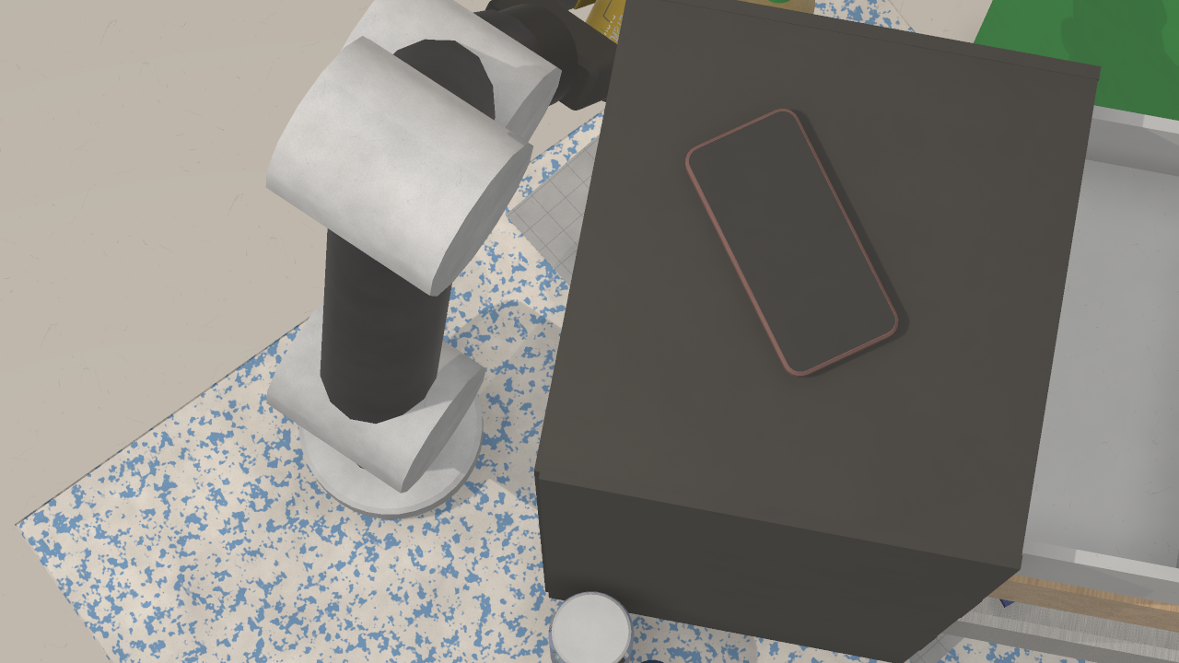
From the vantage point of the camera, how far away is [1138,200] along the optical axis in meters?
1.82

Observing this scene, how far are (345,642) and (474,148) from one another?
685 millimetres

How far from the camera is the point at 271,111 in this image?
3.24 m

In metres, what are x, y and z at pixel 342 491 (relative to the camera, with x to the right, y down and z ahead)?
(-0.191, 0.124, 2.246)

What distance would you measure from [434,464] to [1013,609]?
459 millimetres

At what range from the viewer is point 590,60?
2.02 meters

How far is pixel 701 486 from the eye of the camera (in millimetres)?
1659

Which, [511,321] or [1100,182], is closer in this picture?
[1100,182]

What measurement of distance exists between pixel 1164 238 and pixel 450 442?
0.66 meters

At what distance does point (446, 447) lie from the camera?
225.3 centimetres

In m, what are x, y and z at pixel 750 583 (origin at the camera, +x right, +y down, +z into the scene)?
(0.108, 0.169, 1.941)

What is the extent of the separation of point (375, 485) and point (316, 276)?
0.98 metres

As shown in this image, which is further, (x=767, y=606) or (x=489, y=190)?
(x=767, y=606)

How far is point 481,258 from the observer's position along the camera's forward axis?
2319 mm

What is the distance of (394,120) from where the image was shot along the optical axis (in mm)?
1678

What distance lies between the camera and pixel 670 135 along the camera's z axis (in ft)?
5.58

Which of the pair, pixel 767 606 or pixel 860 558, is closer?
pixel 860 558
